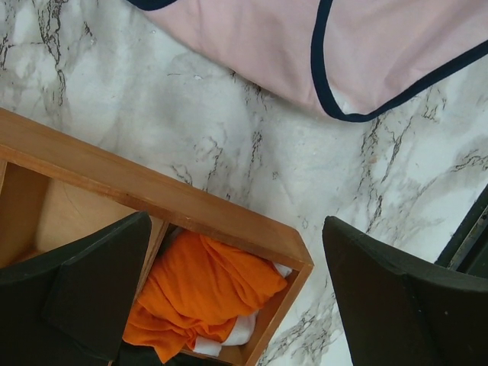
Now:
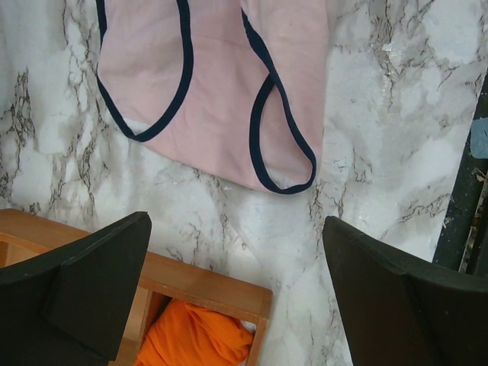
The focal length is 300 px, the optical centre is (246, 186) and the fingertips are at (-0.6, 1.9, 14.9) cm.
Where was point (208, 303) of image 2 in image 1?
[242, 244]
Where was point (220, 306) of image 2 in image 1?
[258, 249]
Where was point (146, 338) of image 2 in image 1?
[150, 279]
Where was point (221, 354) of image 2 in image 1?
[244, 300]
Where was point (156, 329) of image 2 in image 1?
[164, 268]
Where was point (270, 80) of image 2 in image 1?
out of view
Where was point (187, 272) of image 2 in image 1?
[209, 203]
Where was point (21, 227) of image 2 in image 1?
out of view
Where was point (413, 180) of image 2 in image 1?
[482, 126]
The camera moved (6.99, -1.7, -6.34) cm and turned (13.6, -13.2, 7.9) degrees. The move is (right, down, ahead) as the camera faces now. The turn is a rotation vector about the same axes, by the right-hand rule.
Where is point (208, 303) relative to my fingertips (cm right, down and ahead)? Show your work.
In image 1: (242, 244)
Lens distortion: small
Corrected for the turn = (242, 244) rotated by (-13.6, 13.2, -7.9) degrees = (329, 321)
Parallax in x = 329 - 208 = 121 px
Pixels from centre = 329 - 246 = 83 px
Depth = (focal length * move right - pixels from centre * move ahead) / parallax = (300 * 6.99 - 83 * (-6.34)) / 121 = (2097 - (-526.22)) / 121 = 2623.22 / 121 = 21.7 cm
Right of the camera = (x - centre x) * depth / focal length = (208 - 246) * 21.7 / 300 = -2.7 cm
Down from the camera = (y - centre y) * depth / focal length = (303 - 186) * 21.7 / 300 = 8.5 cm
Offset = (right, down, depth) - fingertips = (-2.7, 8.5, 21.7) - (-0.6, 1.9, 14.9) = (-2.1, 6.6, 6.8) cm
Is that point where the fingertips would close? no
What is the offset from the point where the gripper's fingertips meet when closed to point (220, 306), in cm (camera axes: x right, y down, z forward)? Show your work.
In image 1: (258, 249)
Lens distortion: small
Corrected for the turn = (258, 249) rotated by (-13.6, 13.2, -7.9) degrees = (349, 326)
Parallax in x = 349 - 220 = 129 px
Pixels from centre = 349 - 246 = 103 px
Depth = (focal length * move right - pixels from centre * move ahead) / parallax = (300 * 6.99 - 103 * (-6.34)) / 129 = (2097 - (-653.02)) / 129 = 2750.02 / 129 = 21.3 cm
Right of the camera = (x - centre x) * depth / focal length = (220 - 246) * 21.3 / 300 = -1.8 cm
Down from the camera = (y - centre y) * depth / focal length = (306 - 186) * 21.3 / 300 = 8.5 cm
Offset = (right, down, depth) - fingertips = (-1.8, 8.5, 21.3) - (-0.6, 1.9, 14.9) = (-1.2, 6.6, 6.4) cm
Is that point where the fingertips would close? no
